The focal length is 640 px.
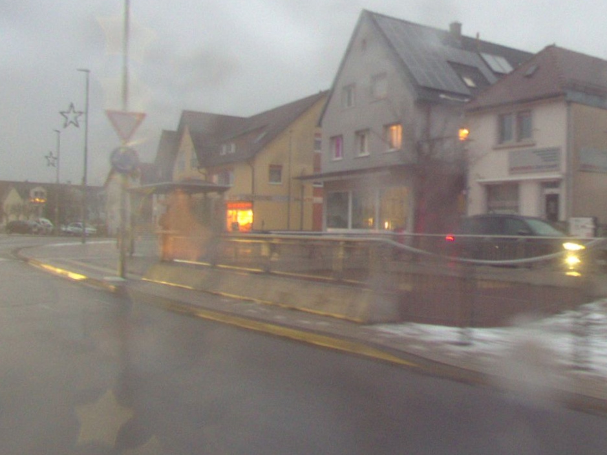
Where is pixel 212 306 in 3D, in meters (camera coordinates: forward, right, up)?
(10.61, -1.38, -1.19)

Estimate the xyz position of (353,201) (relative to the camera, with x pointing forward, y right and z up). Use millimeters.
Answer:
(36811, 2923, 1467)

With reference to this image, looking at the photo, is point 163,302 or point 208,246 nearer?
point 163,302

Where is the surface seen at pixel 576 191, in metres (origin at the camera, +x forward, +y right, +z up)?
(23.50, 10.48, 1.33)

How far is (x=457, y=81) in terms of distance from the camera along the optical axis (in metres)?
33.2

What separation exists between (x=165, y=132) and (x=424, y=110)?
18.5 metres

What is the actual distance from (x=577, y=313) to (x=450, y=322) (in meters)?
4.45

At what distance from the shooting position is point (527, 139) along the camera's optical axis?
25607 mm

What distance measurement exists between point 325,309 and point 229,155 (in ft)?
168

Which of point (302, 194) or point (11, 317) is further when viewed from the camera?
point (302, 194)

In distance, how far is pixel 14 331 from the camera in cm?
959

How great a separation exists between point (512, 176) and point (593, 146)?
11.5 ft

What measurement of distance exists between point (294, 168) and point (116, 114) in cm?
3851

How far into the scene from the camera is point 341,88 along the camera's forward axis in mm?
37638

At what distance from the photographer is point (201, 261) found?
42.6ft

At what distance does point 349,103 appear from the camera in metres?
37.8

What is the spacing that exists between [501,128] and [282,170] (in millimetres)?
28008

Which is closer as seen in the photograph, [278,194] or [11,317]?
[11,317]

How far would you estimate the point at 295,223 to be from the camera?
175 feet

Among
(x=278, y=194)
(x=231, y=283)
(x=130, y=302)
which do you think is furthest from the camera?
(x=278, y=194)

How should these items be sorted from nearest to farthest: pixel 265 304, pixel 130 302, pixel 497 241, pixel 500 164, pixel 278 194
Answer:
pixel 265 304 < pixel 130 302 < pixel 497 241 < pixel 500 164 < pixel 278 194

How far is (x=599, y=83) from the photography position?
25.8 m

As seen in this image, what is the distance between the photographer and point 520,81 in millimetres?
26300
